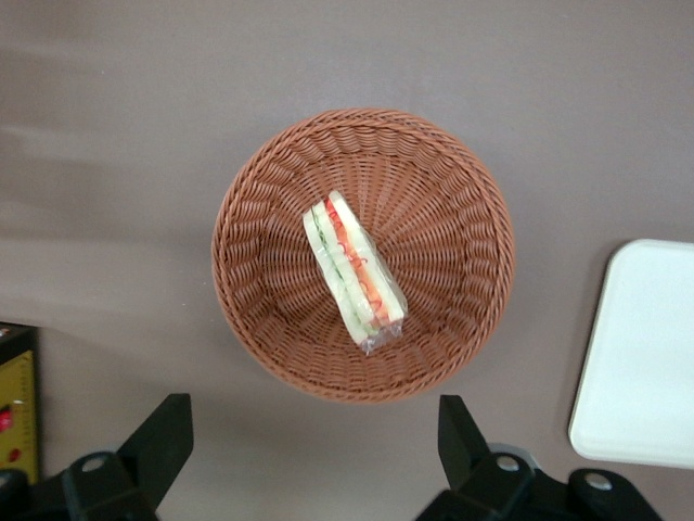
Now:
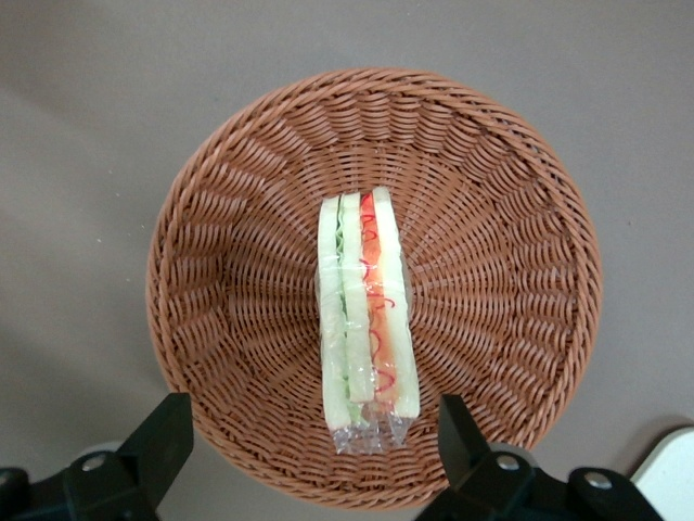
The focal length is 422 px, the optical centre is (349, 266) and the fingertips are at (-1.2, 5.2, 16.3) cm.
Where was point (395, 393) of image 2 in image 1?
[385, 309]
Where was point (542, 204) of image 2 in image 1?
[467, 181]
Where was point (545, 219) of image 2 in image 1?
[470, 191]
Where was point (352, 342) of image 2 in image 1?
[351, 292]
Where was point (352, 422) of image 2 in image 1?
[368, 335]
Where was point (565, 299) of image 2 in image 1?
[492, 244]
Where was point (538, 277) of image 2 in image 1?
[475, 228]
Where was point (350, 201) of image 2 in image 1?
[319, 208]
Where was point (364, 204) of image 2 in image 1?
[328, 206]
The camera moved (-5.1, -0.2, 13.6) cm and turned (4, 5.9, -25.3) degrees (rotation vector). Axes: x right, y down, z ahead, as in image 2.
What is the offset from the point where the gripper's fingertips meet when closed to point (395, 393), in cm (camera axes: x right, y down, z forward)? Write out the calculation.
Same point in image 1: (385, 309)
Lens distortion: small
With the camera's turn undone = (385, 309) rotated by (-4, -5.9, 25.3) degrees = (315, 340)
Disparity in x = 315 - 395 = -80 px
Pixels from centre = 315 - 349 = -34 px
Depth = (focal length * move right - pixels from centre * move ahead) / disparity = (422 * (-5.1) - (-34) * 13.6) / (-80) = (-2152.2 - (-462.4)) / (-80) = -1689.8 / (-80) = 21.1 cm
Right of the camera = (x - centre x) * depth / focal length = (395 - 349) * 21.1 / 422 = 2.3 cm
Down from the camera = (y - centre y) * depth / focal length = (393 - 266) * 21.1 / 422 = 6.4 cm
From the fingertips = (right, down, depth) - fingertips = (2.3, 6.4, 21.1) - (-1.2, 5.2, 16.3) = (3.5, 1.2, 4.8) cm
Between the fingers? no
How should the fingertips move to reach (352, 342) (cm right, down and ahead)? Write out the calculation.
Same point in image 1: (351, 292)
Lens distortion: small
With the camera's turn undone = (351, 292) rotated by (-4, -5.9, 25.3) degrees = (291, 310)
Disparity in x = 291 - 352 = -61 px
Pixels from centre = 291 - 349 = -58 px
Depth = (focal length * move right - pixels from centre * move ahead) / disparity = (422 * (-5.1) - (-58) * 13.6) / (-61) = (-2152.2 - (-788.8)) / (-61) = -1363.4 / (-61) = 22.4 cm
Right of the camera = (x - centre x) * depth / focal length = (352 - 349) * 22.4 / 422 = 0.2 cm
Down from the camera = (y - centre y) * depth / focal length = (342 - 266) * 22.4 / 422 = 4.0 cm
From the fingertips = (right, down, depth) - fingertips = (0.2, 4.0, 22.4) - (-1.2, 5.2, 16.3) = (1.4, -1.2, 6.1) cm
Between the fingers? no
